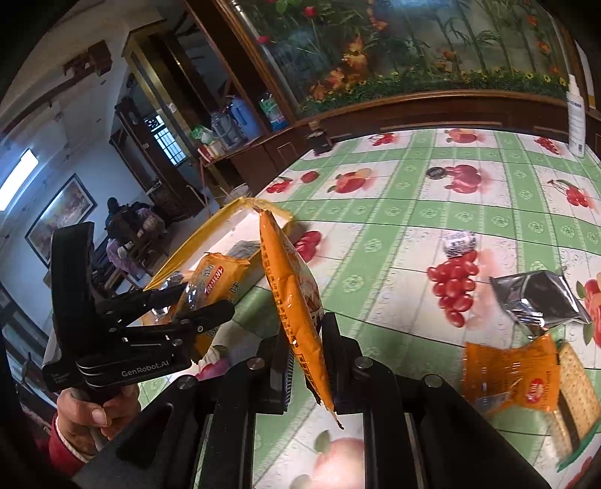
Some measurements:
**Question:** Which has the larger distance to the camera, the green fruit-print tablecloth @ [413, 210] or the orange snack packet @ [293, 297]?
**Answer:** Out of the green fruit-print tablecloth @ [413, 210] and the orange snack packet @ [293, 297], the one further from the camera is the green fruit-print tablecloth.

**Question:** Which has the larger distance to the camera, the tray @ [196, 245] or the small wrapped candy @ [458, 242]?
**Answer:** Out of the tray @ [196, 245] and the small wrapped candy @ [458, 242], the one further from the camera is the tray.

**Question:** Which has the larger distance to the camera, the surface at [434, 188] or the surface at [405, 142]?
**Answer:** Out of the surface at [434, 188] and the surface at [405, 142], the one further from the camera is the surface at [405, 142].

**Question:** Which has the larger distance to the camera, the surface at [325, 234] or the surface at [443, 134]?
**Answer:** Out of the surface at [325, 234] and the surface at [443, 134], the one further from the camera is the surface at [443, 134].

